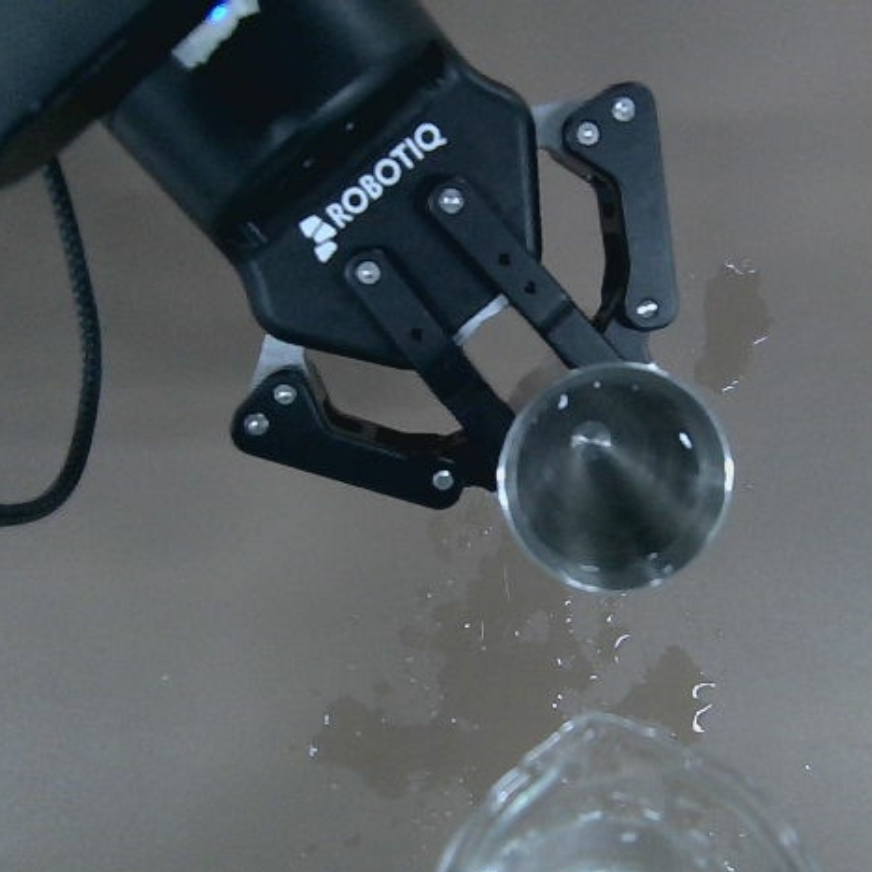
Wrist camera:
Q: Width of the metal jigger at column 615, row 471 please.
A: Something like 46 millimeters.
